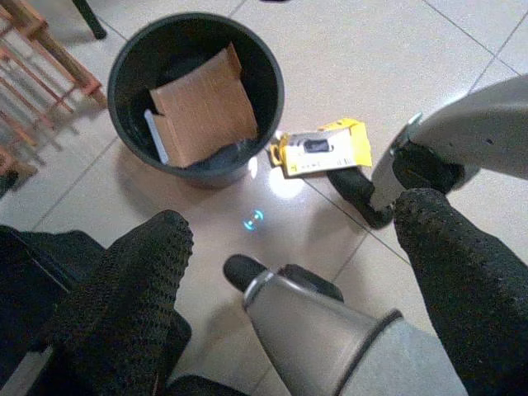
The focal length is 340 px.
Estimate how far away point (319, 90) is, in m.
0.72
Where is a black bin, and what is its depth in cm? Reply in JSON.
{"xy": [154, 63], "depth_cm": 55.4}
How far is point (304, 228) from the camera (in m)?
0.69
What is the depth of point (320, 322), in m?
0.21
